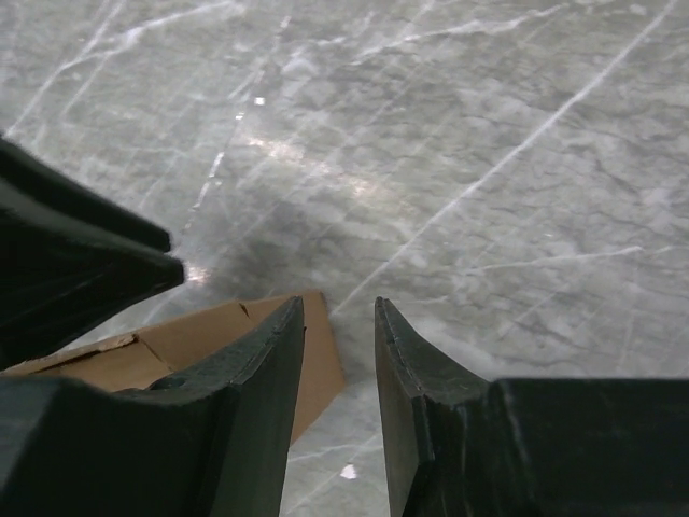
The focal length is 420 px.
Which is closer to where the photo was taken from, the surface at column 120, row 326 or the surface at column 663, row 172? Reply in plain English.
Of the surface at column 120, row 326 and the surface at column 663, row 172, nearest the camera position is the surface at column 663, row 172.
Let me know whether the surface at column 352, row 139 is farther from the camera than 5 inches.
yep
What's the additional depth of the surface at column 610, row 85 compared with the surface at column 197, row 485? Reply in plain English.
Depth-wise, the surface at column 610, row 85 exceeds the surface at column 197, row 485 by 6.9 inches.
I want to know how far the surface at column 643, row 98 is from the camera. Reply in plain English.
Measured from the camera, the surface at column 643, row 98 is 9.1 inches away.
